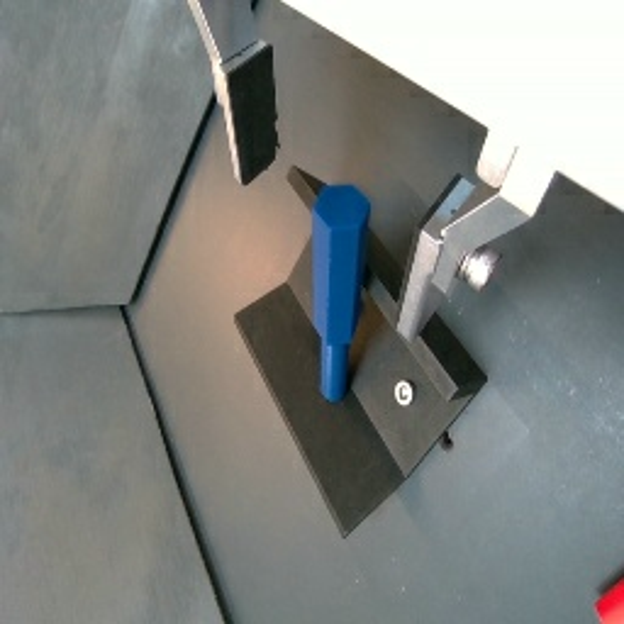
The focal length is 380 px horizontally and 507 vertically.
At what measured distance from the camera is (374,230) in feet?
0.743

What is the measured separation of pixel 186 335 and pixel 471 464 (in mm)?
245

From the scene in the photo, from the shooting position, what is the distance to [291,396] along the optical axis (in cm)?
21.9

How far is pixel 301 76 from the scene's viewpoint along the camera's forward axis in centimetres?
26.6

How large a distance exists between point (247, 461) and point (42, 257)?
0.272 meters

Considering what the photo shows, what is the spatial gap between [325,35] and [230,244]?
0.134 m

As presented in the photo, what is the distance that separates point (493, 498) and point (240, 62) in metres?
0.182

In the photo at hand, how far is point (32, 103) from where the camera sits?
1.086 feet

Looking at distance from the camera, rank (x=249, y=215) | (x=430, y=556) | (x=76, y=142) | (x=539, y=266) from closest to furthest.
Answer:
(x=539, y=266), (x=430, y=556), (x=249, y=215), (x=76, y=142)

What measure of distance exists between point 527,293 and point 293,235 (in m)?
0.147

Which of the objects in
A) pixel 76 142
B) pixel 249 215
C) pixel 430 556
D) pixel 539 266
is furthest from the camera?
pixel 76 142

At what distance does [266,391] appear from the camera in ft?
0.903

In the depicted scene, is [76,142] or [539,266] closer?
[539,266]

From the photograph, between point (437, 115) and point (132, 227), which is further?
point (132, 227)

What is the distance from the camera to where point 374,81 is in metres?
0.230

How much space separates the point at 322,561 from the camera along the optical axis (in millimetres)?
239

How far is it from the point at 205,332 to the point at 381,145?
7.21 inches

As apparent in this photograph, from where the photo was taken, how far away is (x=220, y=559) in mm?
299

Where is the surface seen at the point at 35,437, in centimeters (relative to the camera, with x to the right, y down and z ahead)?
(-24.8, 8.7, 34.6)

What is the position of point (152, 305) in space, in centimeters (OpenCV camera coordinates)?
(-15.1, -0.4, 37.5)

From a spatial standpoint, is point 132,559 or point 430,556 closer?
point 430,556

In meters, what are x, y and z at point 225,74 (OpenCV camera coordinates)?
(-0.029, -0.064, 0.136)

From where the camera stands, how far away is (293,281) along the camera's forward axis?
0.254 m
